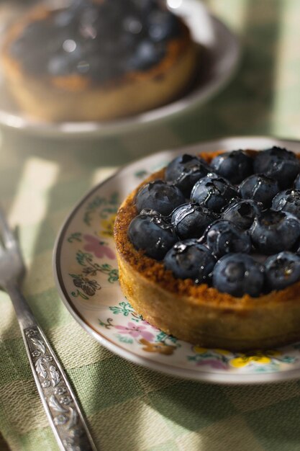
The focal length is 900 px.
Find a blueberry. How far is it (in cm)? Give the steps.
Position in the image: (238, 275)
Edge pixels: (214, 270), (263, 281)
Apparent span = √((263 − 214)² + (281 − 270)²) = 50 px
Actual span ≈ 1.7 cm
Distance from the camera = focal length × actual span ÷ apparent span = 900 × 1.7 ÷ 50 = 30.6 cm
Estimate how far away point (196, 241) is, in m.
0.314
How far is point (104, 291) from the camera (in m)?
0.341
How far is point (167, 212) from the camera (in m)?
0.338
